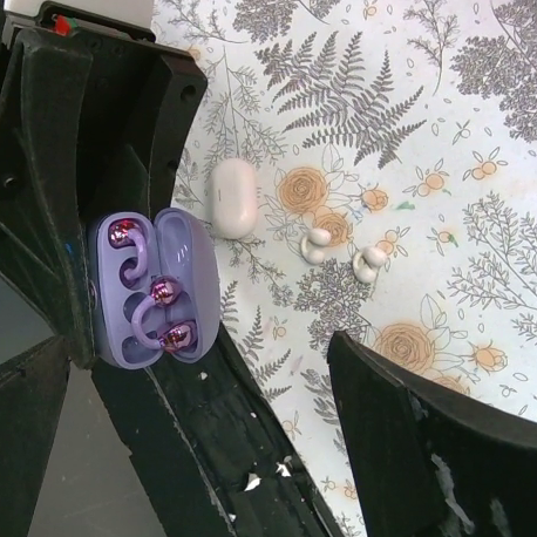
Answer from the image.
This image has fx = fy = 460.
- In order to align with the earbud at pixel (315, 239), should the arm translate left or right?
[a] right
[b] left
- a
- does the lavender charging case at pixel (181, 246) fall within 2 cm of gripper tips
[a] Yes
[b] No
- b
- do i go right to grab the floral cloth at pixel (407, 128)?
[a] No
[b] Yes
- b
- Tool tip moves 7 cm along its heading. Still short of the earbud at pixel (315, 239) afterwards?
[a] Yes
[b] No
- a
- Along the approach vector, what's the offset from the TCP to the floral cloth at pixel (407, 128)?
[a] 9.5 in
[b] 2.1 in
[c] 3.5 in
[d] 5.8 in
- a
